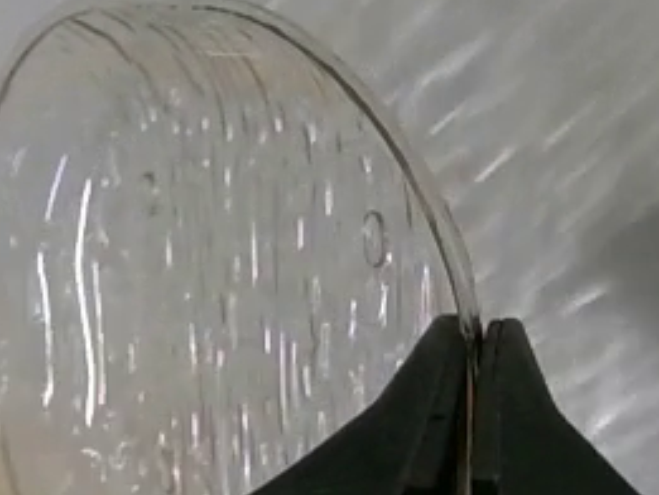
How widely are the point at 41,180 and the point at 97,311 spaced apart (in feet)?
0.117

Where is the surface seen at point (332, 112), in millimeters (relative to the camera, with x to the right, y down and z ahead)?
(1, -25, 188)

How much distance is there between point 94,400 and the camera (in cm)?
23.9

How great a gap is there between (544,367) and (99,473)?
116 mm

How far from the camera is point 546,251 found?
168mm

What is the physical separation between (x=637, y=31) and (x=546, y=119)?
0.072 ft

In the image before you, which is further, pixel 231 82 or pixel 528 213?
pixel 231 82

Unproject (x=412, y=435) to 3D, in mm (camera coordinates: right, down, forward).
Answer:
(8, 18, 97)

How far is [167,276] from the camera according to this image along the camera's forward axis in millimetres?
219

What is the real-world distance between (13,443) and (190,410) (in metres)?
0.069

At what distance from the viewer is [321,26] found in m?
0.192

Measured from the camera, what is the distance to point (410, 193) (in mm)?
179

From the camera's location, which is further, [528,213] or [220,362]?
[220,362]

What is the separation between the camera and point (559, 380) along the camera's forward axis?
0.170 meters

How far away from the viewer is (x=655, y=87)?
150mm

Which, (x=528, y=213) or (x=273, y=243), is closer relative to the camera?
(x=528, y=213)

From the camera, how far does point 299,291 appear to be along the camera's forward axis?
0.196 meters

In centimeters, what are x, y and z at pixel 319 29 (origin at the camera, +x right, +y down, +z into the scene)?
(-0.2, -4.2, 19.2)

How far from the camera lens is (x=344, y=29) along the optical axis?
18.8 centimetres

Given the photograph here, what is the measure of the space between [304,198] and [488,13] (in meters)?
0.051
